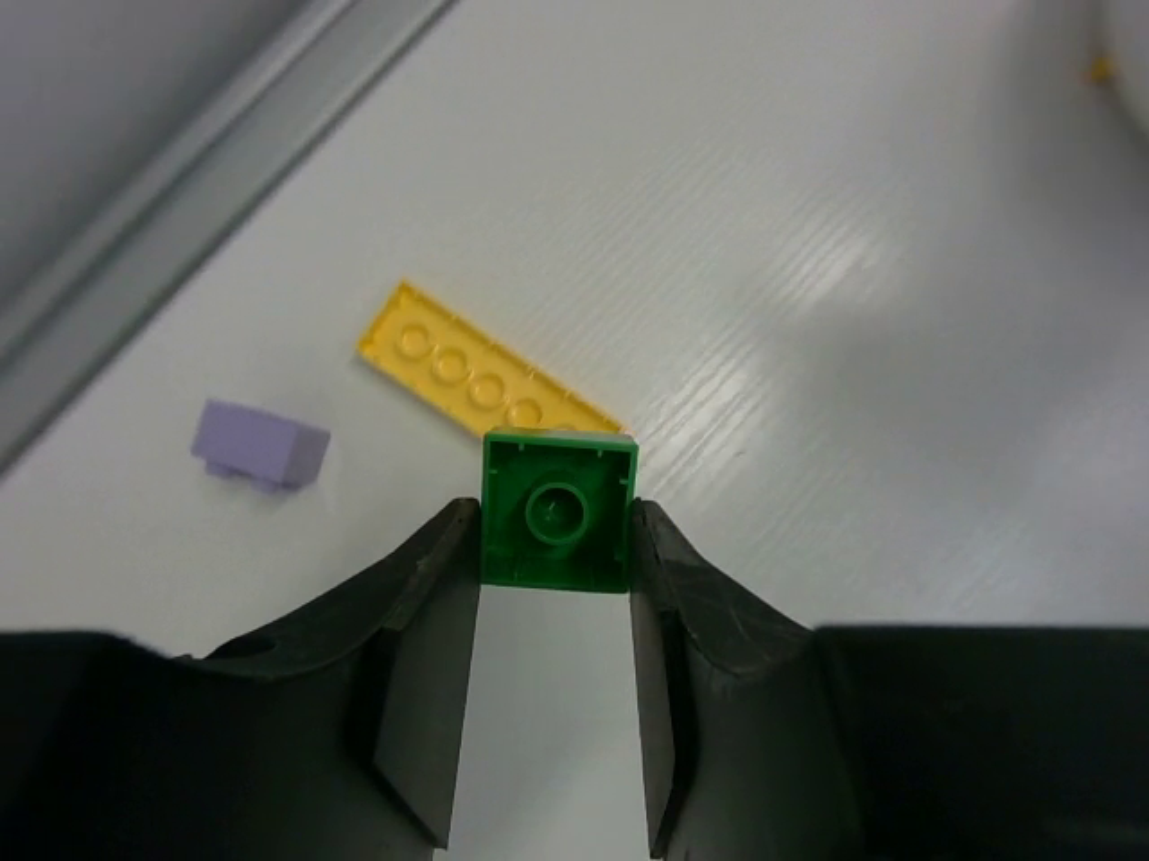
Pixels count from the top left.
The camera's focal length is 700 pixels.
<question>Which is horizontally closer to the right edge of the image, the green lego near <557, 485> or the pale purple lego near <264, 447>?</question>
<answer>the green lego</answer>
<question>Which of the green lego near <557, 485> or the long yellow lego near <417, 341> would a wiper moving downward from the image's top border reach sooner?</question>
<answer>the long yellow lego</answer>
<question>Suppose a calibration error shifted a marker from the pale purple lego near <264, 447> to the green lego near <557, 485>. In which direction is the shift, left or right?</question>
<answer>right</answer>
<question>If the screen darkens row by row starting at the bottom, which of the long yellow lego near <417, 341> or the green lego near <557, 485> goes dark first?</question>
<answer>the green lego</answer>
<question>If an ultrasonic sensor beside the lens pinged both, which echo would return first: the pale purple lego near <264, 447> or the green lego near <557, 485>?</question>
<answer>the green lego</answer>
